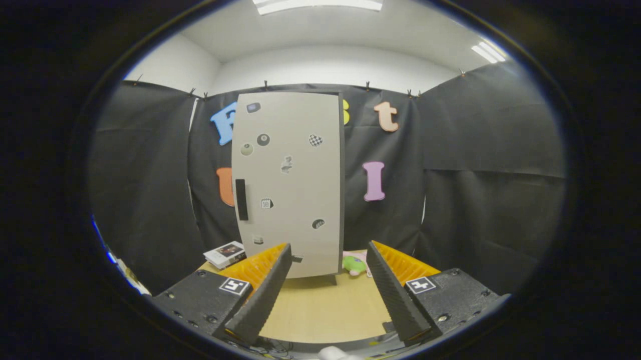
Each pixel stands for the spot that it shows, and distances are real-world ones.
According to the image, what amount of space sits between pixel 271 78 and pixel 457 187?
1.917 meters

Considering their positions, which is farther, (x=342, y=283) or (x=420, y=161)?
(x=420, y=161)

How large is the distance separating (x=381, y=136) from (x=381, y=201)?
1.973 ft

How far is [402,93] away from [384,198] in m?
1.151

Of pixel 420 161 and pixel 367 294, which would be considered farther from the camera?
pixel 420 161

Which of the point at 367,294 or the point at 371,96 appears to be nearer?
the point at 367,294

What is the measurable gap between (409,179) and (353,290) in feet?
3.426

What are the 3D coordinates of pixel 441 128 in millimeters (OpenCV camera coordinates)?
(943, -499, 980)

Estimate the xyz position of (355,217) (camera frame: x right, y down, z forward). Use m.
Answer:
(0.238, 0.326, 1.232)

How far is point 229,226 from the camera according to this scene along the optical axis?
1107 mm

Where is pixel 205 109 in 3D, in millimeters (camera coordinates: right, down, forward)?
(-1129, -778, 1034)

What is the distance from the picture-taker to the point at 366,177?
121.5 centimetres

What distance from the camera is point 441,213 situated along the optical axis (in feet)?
3.458

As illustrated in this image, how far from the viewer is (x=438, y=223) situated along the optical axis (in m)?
1.075

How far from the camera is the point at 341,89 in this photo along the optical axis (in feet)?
3.741

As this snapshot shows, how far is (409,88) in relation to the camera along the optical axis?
1.189 metres

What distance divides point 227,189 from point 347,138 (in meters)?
1.038

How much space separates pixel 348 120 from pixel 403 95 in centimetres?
67.5

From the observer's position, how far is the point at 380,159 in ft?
3.957

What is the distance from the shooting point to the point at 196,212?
1.057 meters

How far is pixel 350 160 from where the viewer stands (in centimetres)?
118.5
